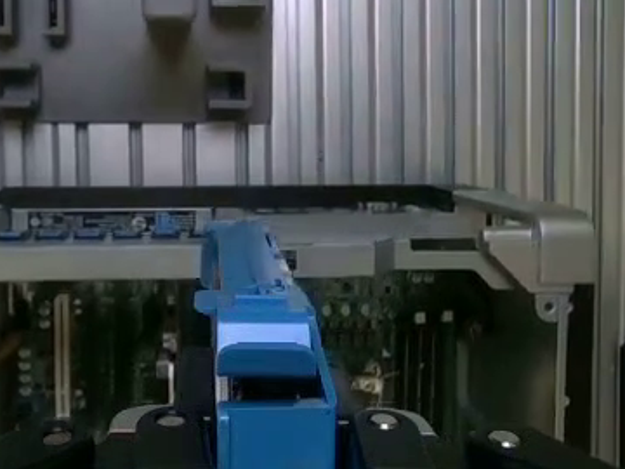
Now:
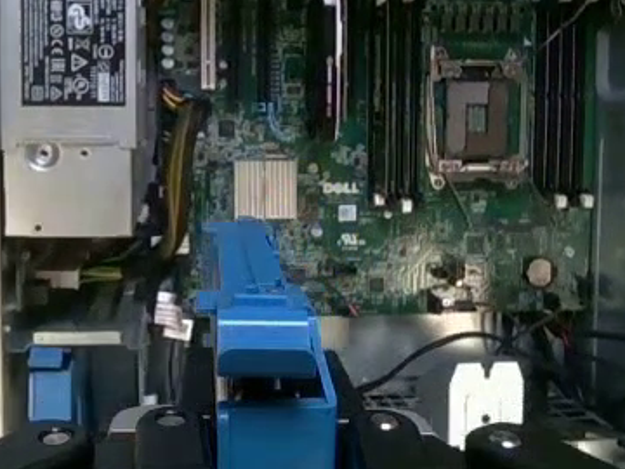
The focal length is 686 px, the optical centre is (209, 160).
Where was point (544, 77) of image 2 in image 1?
[402, 388]
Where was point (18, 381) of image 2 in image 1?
out of view
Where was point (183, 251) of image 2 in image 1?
out of view
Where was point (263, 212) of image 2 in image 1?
out of view
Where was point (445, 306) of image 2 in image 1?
out of view
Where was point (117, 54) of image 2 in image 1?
out of view
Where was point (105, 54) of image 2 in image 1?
out of view
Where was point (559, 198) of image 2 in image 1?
out of view
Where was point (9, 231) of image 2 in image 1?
out of view
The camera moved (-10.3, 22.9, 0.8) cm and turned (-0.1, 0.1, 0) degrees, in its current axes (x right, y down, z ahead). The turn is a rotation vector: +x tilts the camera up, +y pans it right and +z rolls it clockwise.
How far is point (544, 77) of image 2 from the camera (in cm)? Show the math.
In image 1: (402, 388)
Lens distortion: small
Corrected for the turn = (402, 388) rotated by (0.1, -0.1, 0) degrees = (401, 387)
Shift in y = 387 - 77 = 310 px
Pixels from centre = 387 - 160 = 227 px
Depth = (focal length · move down - pixels from centre · move ahead) / shift = (686 · 22.9 - 227 · 0.8) / 310 = (15709.4 - 181.6) / 310 = 15527.8 / 310 = 50.1 cm
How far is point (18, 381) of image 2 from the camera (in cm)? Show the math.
In image 1: out of view, so can't triangulate
Depth by eye ≈ 35.8 cm
